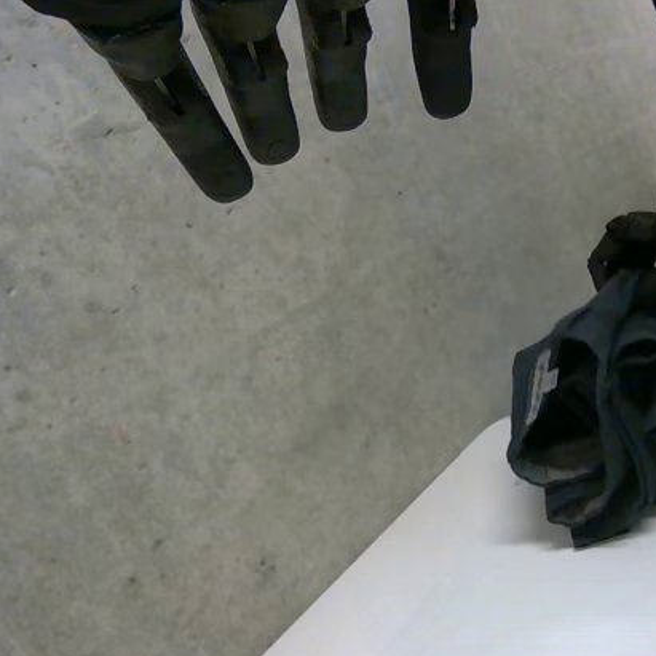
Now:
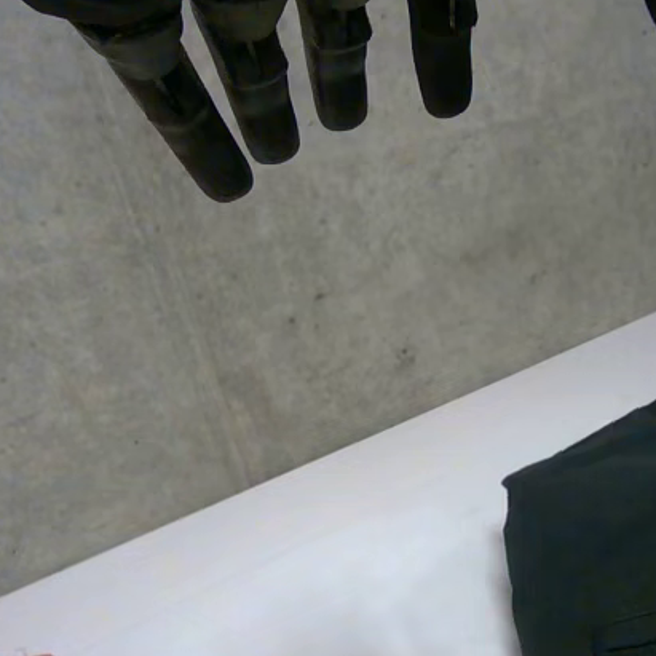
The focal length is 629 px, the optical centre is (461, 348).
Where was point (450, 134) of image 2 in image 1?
[251, 335]
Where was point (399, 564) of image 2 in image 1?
out of view
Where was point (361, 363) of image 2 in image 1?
[220, 593]
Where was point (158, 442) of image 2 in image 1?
out of view
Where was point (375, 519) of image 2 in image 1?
out of view
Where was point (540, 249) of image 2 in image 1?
[365, 413]
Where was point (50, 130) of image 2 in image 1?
out of view
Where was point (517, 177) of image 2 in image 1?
[326, 354]
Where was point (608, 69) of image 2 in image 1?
[379, 233]
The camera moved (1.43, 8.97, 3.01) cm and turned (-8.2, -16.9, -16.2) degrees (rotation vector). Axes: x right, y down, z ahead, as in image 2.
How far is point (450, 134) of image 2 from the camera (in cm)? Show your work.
Match in image 1: (251, 335)
Lens distortion: small
Corrected for the turn = (251, 335) rotated by (8.2, 16.9, 16.2) degrees = (464, 217)
Disparity in y = 217 - 134 = 83 px
Pixels from centre = 217 - 348 = -131 px
Depth = (focal length · move down - pixels from centre · move ahead) / disparity = (629 · 8.97 - (-131) · 3.01) / 83 = (5642.13 - (-394.31)) / 83 = 6036.44 / 83 = 72.7 cm
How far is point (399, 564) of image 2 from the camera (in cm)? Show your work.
Match in image 1: out of view, so can't triangulate
Depth ≈ 42.9 cm
